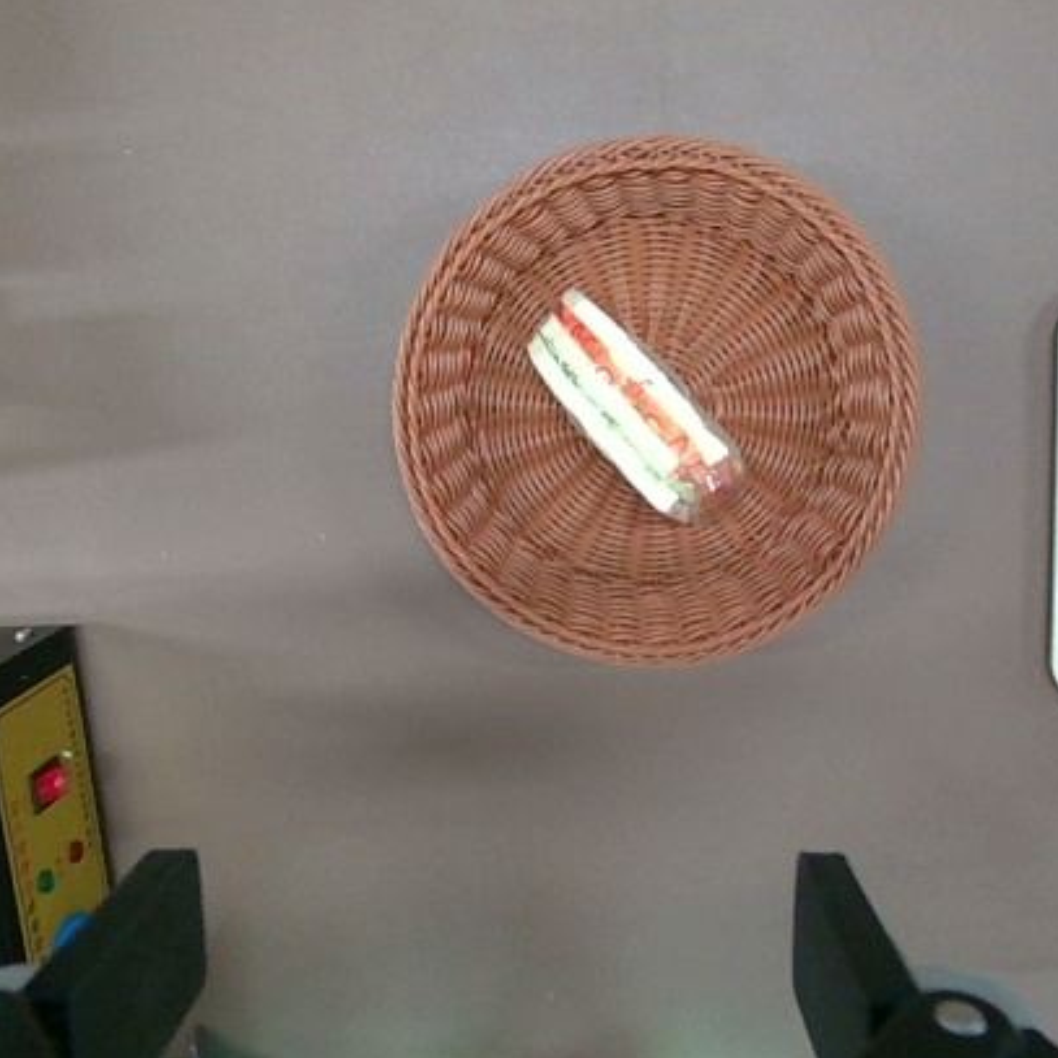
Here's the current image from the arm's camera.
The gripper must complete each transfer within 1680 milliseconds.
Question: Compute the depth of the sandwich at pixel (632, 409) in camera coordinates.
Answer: 514 millimeters

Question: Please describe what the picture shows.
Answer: A wrapped sandwich lies in a round reddish-brown wicker basket on a grey surface, with part of a gold-coloured control panel at the left and dark gripper fingers at the bottom corners.

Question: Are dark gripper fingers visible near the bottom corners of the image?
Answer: Yes, a dark finger is visible near each bottom corner.

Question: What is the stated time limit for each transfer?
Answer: 1680 milliseconds

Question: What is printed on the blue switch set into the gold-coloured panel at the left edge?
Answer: The rocker switch on that panel is red, not blue.

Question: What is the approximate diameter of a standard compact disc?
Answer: About 12 centimetres

